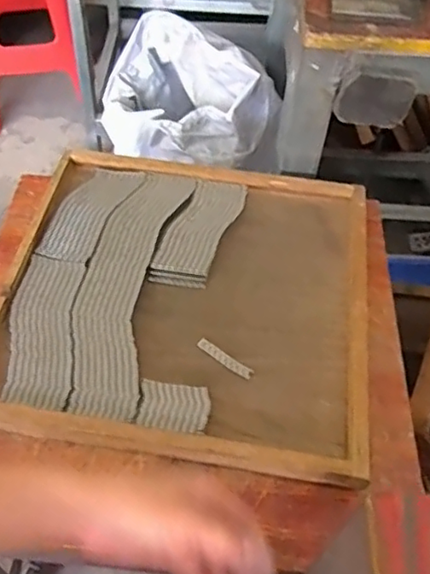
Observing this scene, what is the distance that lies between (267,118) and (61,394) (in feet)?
2.246

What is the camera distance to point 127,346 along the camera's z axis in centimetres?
61.2

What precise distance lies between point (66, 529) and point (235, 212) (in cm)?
48.7

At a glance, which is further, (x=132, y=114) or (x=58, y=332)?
(x=132, y=114)

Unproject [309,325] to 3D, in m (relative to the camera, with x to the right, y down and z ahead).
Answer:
(0.105, 0.044, 0.659)

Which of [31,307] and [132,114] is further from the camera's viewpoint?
[132,114]

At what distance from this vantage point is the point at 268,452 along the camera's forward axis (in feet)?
1.743

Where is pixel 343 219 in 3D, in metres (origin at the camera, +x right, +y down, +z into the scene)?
(0.162, -0.084, 0.761)

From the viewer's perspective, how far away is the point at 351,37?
665 mm

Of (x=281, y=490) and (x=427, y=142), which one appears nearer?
(x=281, y=490)

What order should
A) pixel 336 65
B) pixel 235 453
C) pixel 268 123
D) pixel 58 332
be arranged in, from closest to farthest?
pixel 235 453 < pixel 58 332 < pixel 336 65 < pixel 268 123

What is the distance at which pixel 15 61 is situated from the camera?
160.2cm

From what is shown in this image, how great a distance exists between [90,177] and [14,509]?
0.536 meters

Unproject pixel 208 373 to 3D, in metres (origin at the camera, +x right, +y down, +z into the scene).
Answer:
(-0.007, 0.091, 0.608)

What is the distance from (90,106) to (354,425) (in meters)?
1.146

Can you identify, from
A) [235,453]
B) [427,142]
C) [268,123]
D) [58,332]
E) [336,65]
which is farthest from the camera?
[427,142]

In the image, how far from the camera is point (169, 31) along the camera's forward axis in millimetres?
1183

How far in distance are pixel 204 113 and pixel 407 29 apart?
42.5cm

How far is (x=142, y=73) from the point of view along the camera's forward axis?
1214 mm

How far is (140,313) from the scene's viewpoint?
647 mm

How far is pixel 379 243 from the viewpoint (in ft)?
2.484

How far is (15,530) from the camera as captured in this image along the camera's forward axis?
337 mm

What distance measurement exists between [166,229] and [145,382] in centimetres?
21.7
